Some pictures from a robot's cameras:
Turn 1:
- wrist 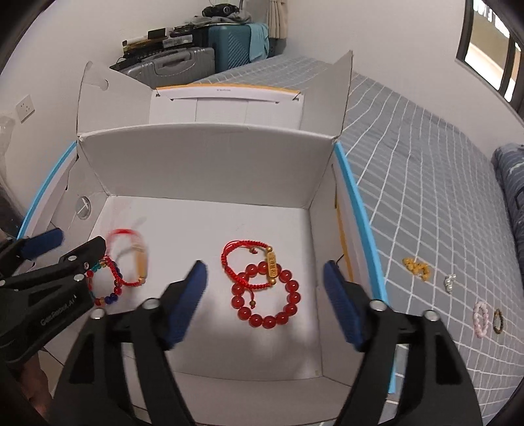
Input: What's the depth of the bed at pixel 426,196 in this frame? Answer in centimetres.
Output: about 36.7cm
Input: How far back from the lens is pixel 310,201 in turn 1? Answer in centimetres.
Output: about 27.4cm
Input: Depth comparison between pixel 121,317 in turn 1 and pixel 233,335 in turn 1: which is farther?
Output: pixel 233,335 in turn 1
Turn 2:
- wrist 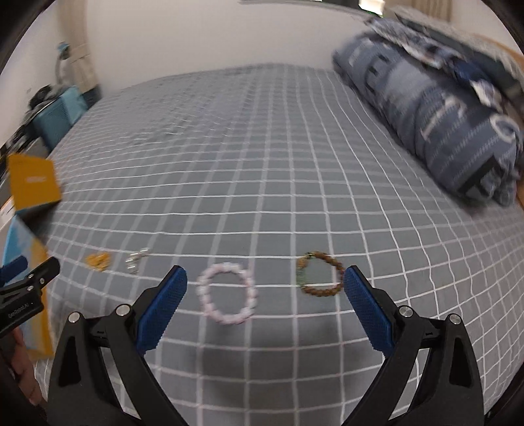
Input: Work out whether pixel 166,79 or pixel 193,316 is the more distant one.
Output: pixel 166,79
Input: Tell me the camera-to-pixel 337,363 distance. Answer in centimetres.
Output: about 15.9cm
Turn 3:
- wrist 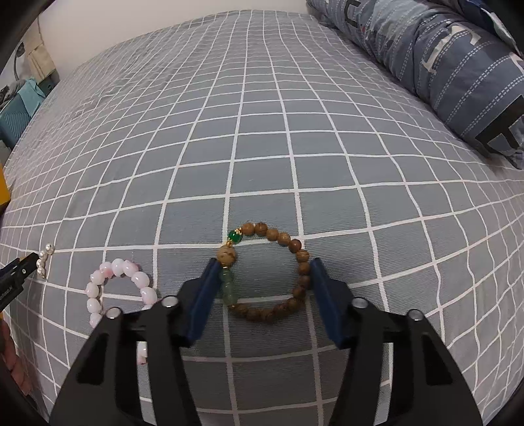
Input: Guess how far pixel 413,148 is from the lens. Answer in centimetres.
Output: about 17.5cm
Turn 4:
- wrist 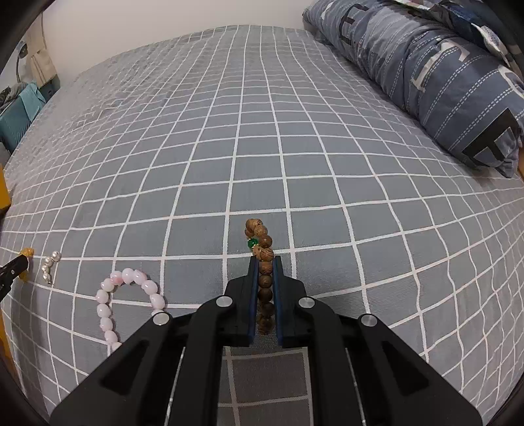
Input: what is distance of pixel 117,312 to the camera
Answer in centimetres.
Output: about 11.1cm
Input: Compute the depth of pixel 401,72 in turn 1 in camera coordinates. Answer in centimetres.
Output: about 68.4cm
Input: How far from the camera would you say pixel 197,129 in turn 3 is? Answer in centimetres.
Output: about 19.5cm
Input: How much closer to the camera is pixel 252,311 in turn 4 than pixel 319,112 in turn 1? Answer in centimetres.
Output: 20.3cm
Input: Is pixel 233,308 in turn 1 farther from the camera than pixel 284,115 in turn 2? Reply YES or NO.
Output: NO
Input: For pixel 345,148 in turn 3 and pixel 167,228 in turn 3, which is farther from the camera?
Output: pixel 345,148 in turn 3
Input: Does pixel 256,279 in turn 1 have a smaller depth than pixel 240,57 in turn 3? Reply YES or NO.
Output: YES
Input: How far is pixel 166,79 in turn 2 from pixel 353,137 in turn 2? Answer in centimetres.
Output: about 94.7cm
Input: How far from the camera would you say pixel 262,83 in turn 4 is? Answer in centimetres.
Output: about 35.1cm
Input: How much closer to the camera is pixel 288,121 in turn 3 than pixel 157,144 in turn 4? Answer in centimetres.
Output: 3.2cm
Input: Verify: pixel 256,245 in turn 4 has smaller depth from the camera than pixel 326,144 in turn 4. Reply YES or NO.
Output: YES
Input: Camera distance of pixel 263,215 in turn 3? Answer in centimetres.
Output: about 13.7cm
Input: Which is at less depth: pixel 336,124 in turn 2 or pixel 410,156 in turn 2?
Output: pixel 410,156 in turn 2
